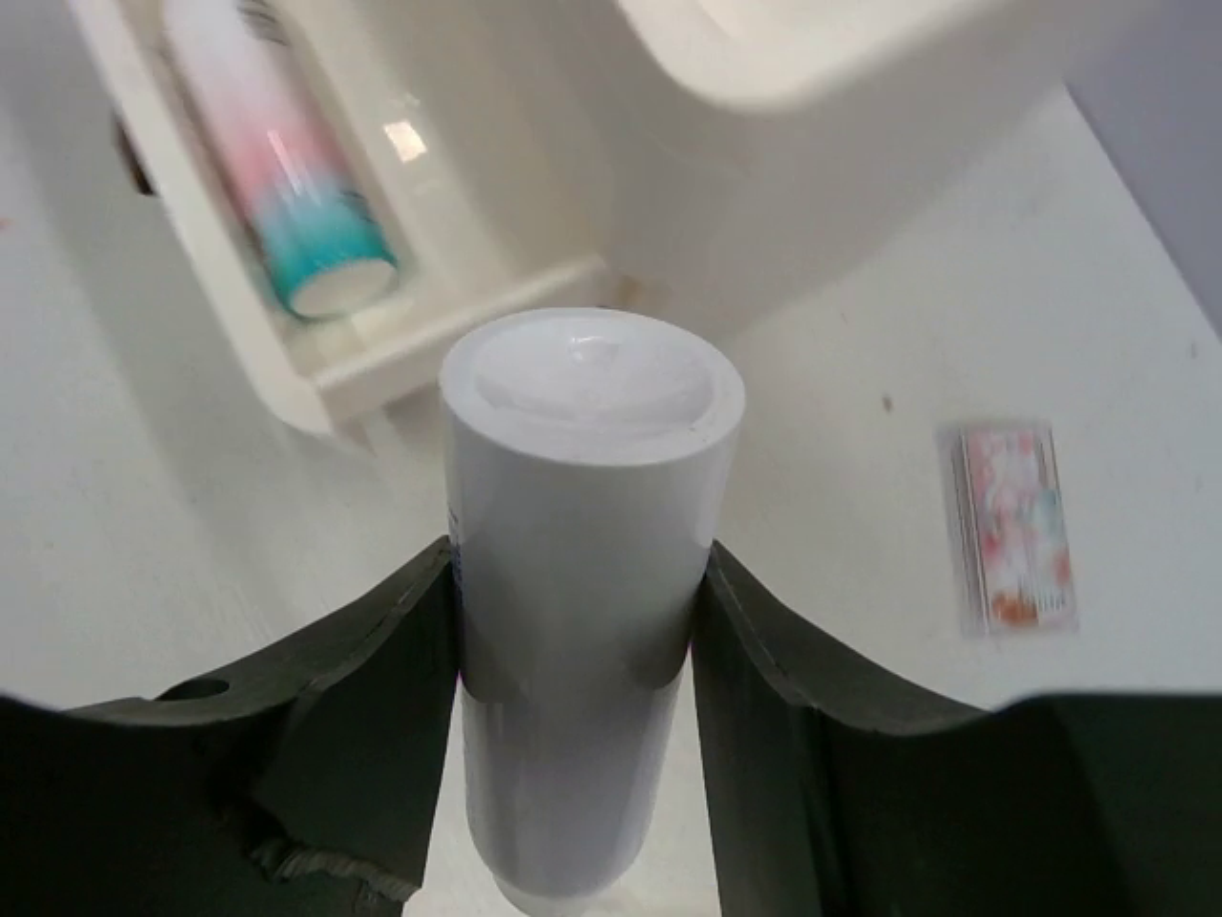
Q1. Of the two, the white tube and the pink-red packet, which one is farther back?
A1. The pink-red packet

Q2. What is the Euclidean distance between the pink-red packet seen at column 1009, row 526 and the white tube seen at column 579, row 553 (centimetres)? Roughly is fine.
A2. 38 centimeters

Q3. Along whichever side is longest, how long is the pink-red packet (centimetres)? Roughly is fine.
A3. 12 centimeters

